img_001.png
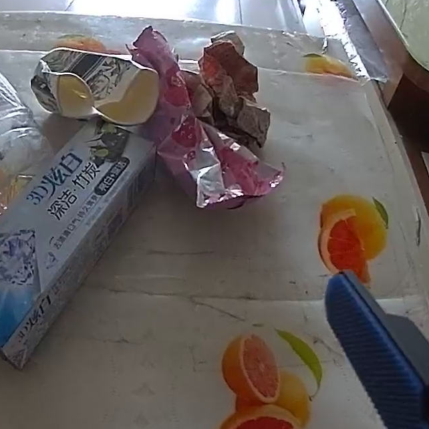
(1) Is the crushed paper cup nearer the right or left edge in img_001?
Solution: left
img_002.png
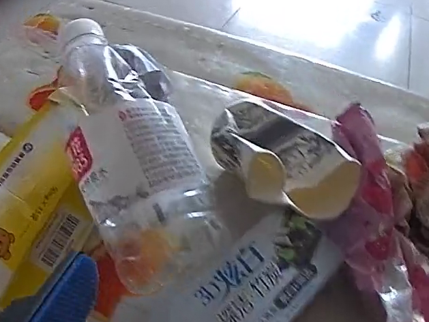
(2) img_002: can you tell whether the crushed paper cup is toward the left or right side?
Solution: right
